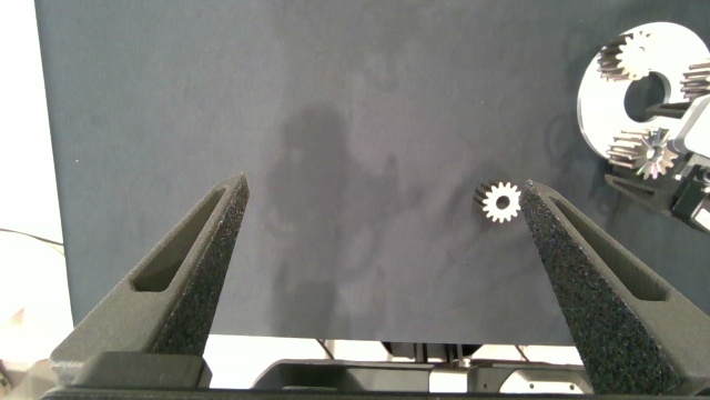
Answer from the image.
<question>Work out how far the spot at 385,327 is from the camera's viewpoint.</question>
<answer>roughly 41.5 cm</answer>
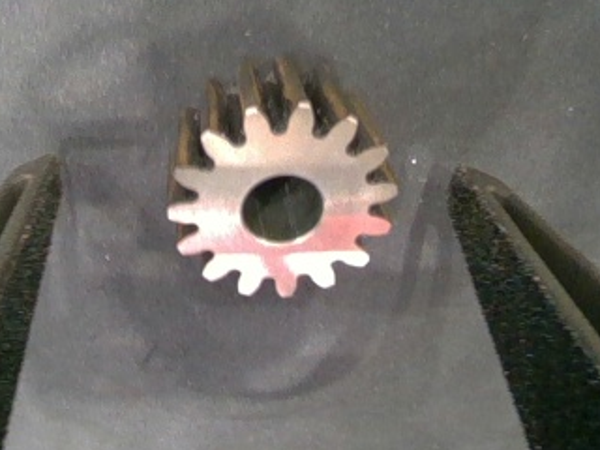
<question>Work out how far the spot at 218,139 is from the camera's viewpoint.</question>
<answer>roughly 10.5 cm</answer>
